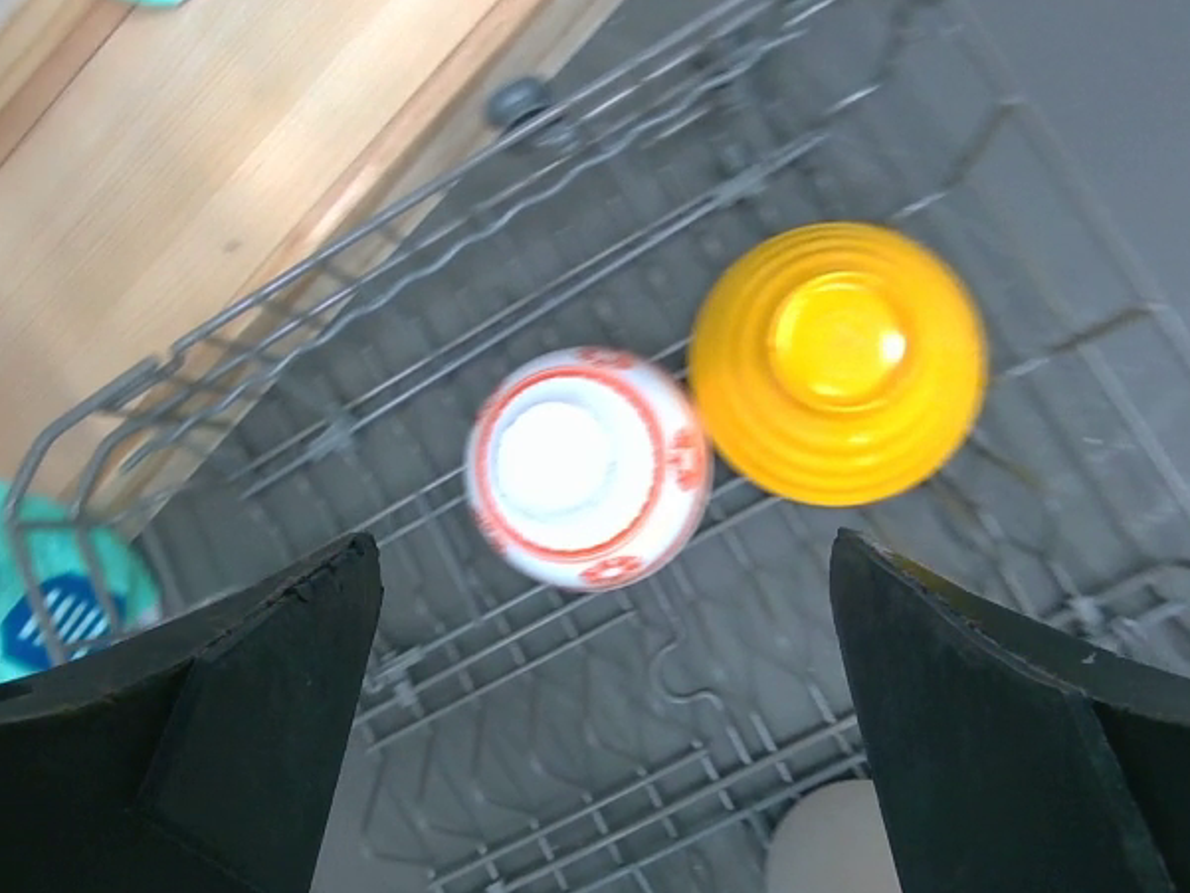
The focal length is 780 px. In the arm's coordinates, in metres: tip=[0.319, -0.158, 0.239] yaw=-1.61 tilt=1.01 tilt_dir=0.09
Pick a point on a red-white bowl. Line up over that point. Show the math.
Red-white bowl: at (587, 468)
Where the gripper would land: (697, 550)
Offset right in the image ≈ -0.036 m
Offset up in the image ≈ 0.032 m
Image right, in the arm's axes = (cos(yaw), sin(yaw)) = (cos(-1.61), sin(-1.61)) = (-0.039, -0.999)
Image up, in the arm's axes = (-sin(yaw), cos(yaw)) = (0.999, -0.039)
Move = offset right × image right + offset up × image up = -0.036 × (-0.039, -0.999) + 0.032 × (0.999, -0.039) = (0.033, 0.035) m
Target = tip + move = (0.319, -0.158) + (0.033, 0.035) = (0.352, -0.123) m
Distance to move = √(0.033² + 0.035²) = 0.048 m
Already lined up (within 0.02 m)? 0.048 ≥ 0.02, so no
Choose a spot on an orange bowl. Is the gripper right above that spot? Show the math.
Orange bowl: at (838, 361)
Where the gripper would land: (697, 550)
Offset right in the image ≈ 0.060 m
Offset up in the image ≈ 0.072 m
Image right, in the arm's axes = (cos(yaw), sin(yaw)) = (cos(-1.61), sin(-1.61)) = (-0.039, -0.999)
Image up, in the arm's axes = (-sin(yaw), cos(yaw)) = (0.999, -0.039)
Move = offset right × image right + offset up × image up = 0.060 × (-0.039, -0.999) + 0.072 × (0.999, -0.039) = (0.070, -0.063) m
Target = tip + move = (0.319, -0.158) + (0.070, -0.063) = (0.389, -0.221) m
Distance to move = √(0.070² + (-0.063)²) = 0.094 m
Lined up (within 0.02 m)? 0.094 ≥ 0.02, so no
